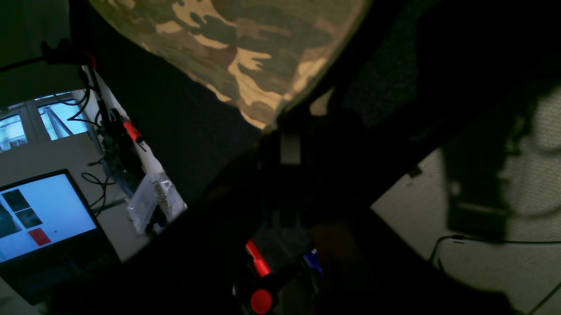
Operator: Depth-wise, which is further back, the spot at 59,68 or the spot at 161,150?
Robot: the spot at 59,68
Operator: Depth-wise, which is further back, the spot at 130,92 or the spot at 302,45?
Robot: the spot at 130,92
Operator: Depth-wise, which is further back, the spot at 207,75 or the spot at 153,77?
Robot: the spot at 153,77
Operator: Depth estimate for the spot at 35,85, please.
Robot: approx. 0.616 m
Operator: In the actual world, the spot at 161,150 is how far from the spot at 153,77?
Robot: approx. 0.136 m
